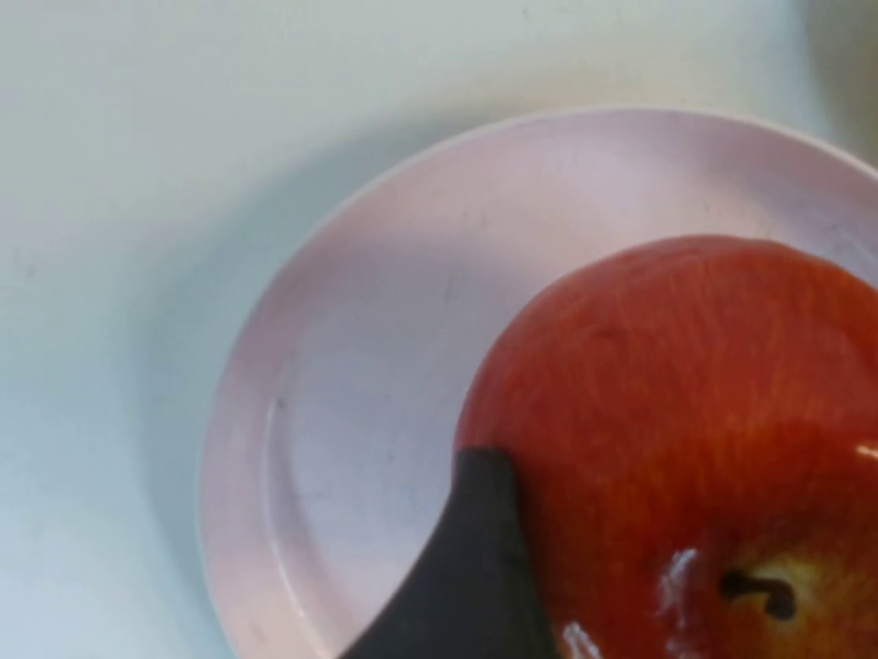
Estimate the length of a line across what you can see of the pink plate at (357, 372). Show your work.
Actual size ≈ 15.6 cm
Opposite edges: (199, 524), (777, 129)
Size in the image = √((777 - 199)² + (524 - 129)²) = 700 px
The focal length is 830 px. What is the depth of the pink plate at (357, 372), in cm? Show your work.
Depth = focal length × actual size / size in the image = 830 × 15.6 / 700 = 18.5 cm
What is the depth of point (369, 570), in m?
0.219
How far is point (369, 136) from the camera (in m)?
0.189
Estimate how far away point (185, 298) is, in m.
0.206
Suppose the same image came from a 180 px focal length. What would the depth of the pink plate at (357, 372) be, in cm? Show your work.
Depth = focal length × actual size / size in the image = 180 × 15.6 / 700 = 4.0 cm
